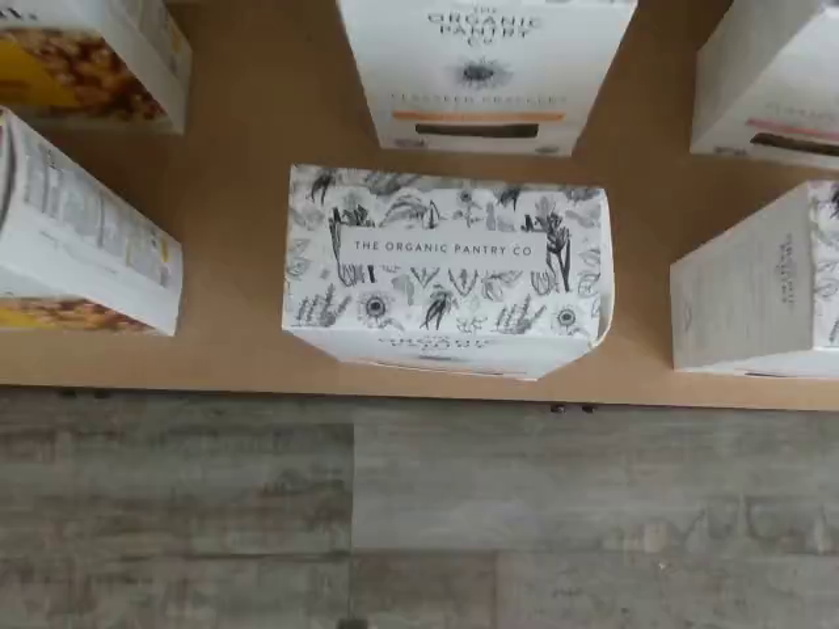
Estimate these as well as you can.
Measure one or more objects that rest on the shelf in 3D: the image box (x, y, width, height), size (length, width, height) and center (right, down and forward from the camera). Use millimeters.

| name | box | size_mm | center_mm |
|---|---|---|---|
| white patterned cracker box | [283, 165, 332, 215] | [122, 64, 194] | [12, -6, 383] |

